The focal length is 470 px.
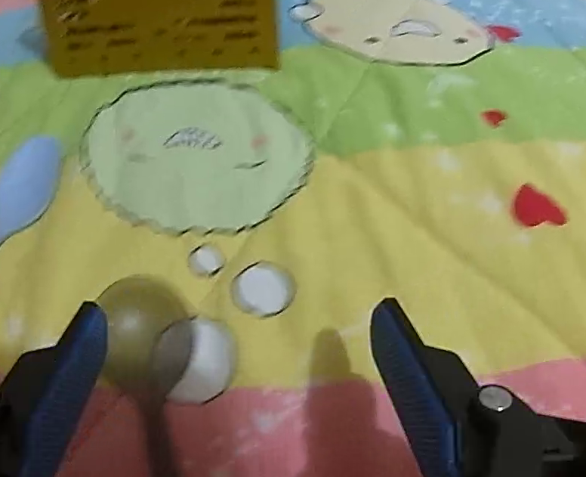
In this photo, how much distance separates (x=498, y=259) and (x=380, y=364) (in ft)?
0.29

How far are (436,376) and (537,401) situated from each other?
0.08m

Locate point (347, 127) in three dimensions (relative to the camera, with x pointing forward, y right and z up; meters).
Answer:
(0.231, 0.028, 0.056)

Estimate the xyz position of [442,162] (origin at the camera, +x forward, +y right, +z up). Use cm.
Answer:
(21.1, 7.2, 3.4)

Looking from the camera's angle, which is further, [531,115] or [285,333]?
[531,115]

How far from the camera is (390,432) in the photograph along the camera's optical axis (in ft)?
0.44

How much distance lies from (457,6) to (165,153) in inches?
10.97

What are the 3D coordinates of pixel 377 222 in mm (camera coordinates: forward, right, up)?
(189, 35, 6)

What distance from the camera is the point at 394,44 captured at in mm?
288

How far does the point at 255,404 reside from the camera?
138 mm

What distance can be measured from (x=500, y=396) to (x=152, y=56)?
0.27 meters

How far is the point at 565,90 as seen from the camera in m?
0.25

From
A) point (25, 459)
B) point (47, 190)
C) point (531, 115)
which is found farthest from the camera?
point (531, 115)

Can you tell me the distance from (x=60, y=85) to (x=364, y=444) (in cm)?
26.5

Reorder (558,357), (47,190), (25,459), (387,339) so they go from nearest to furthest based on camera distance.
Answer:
1. (25,459)
2. (387,339)
3. (558,357)
4. (47,190)

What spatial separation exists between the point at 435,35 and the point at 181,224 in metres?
0.23

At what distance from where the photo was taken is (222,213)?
0.628ft

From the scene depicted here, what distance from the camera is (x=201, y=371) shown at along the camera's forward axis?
0.15 m

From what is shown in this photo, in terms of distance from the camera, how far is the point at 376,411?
0.14 m

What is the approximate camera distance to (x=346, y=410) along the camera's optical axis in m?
0.14

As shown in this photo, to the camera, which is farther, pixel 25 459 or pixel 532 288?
pixel 532 288

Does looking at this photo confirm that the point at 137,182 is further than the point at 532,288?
Yes

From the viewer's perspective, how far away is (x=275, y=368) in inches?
5.77
